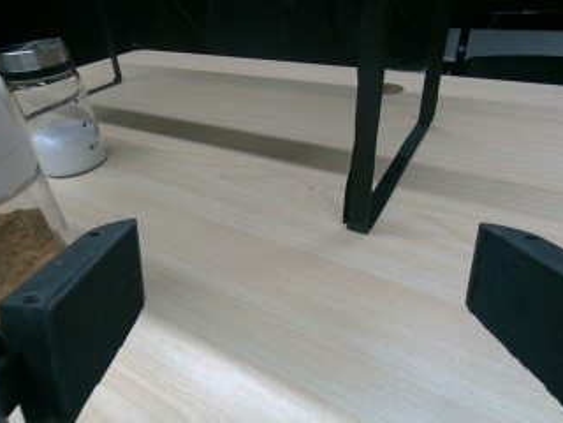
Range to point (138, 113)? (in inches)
About 22.5 in
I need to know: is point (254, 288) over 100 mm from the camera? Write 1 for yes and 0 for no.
1
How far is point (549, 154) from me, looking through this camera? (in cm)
About 38.9 cm
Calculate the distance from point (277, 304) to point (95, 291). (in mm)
About 181 mm
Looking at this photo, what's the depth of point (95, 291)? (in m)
About 0.072 m
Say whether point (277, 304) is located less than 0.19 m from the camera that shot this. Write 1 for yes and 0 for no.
0
